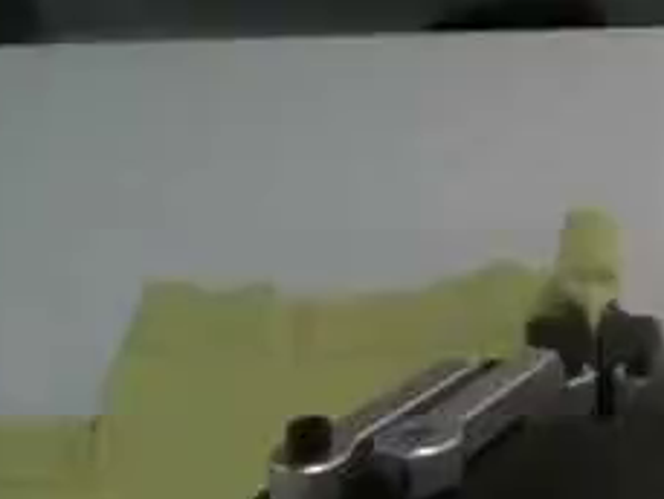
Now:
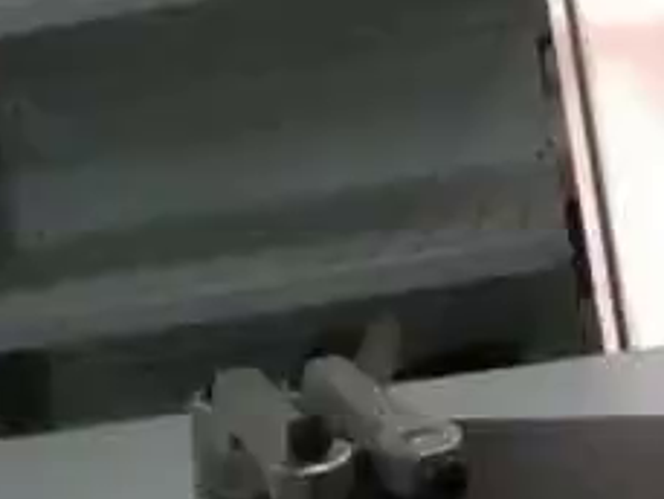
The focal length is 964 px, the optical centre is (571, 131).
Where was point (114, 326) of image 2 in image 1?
out of view
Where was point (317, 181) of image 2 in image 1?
out of view
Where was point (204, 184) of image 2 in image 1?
out of view
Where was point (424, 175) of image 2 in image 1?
out of view
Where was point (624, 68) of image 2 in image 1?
out of view
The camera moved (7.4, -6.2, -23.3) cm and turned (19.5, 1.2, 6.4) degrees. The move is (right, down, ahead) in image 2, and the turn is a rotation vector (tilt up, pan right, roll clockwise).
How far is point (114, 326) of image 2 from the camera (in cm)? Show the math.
Match in image 1: out of view, so can't triangulate
Estimated depth ≈ 110.8 cm
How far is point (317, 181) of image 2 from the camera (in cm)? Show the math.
Match in image 1: out of view, so can't triangulate
Estimated depth ≈ 144.4 cm
